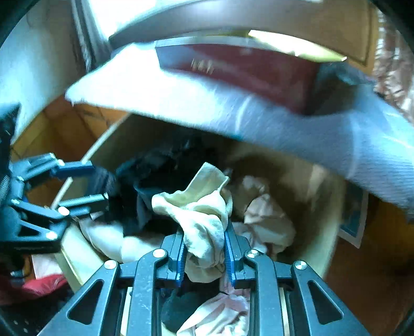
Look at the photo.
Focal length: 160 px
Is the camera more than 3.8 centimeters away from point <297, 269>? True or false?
true
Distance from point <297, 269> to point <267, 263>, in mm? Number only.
17
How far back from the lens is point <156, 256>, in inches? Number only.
2.7
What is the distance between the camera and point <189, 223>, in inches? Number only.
3.7
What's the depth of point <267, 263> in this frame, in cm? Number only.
6.6
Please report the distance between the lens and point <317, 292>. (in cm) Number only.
4.4
